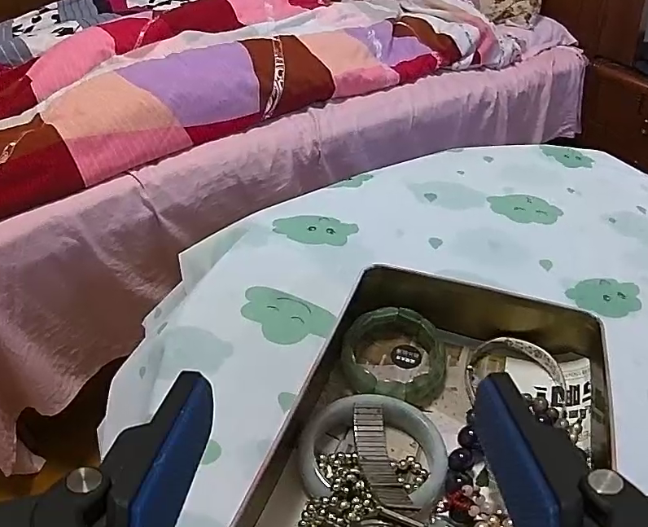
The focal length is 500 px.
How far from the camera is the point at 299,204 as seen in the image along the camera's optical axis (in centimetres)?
42.6

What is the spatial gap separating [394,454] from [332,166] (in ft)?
2.60

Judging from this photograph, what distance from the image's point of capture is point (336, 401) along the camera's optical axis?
248mm

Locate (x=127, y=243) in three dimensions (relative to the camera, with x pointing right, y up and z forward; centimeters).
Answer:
(-32.0, 3.2, 77.3)

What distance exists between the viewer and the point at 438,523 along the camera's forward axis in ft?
0.67

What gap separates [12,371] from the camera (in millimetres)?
715

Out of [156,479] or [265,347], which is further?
[265,347]

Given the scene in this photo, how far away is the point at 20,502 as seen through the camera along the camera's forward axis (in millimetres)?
71

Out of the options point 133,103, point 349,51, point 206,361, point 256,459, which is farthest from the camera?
point 349,51

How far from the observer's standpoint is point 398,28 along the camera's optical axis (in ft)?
4.07

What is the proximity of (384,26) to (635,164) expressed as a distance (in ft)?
3.18

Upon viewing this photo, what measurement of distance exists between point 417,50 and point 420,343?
109.5 cm

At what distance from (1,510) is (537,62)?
5.367 feet

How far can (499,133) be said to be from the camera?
50.20 inches

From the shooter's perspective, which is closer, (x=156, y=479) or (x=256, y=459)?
(x=156, y=479)

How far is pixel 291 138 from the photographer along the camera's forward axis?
931 mm

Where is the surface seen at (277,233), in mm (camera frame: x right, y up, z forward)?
(-37, 23, 390)

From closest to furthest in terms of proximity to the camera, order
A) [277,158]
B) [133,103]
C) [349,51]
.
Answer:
[133,103] → [277,158] → [349,51]

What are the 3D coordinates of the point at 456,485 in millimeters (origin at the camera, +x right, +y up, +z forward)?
(61, -105, 214)

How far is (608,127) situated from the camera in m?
1.47

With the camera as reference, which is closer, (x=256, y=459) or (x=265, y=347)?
(x=256, y=459)

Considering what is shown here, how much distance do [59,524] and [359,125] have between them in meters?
1.00

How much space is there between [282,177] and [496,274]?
0.62 meters
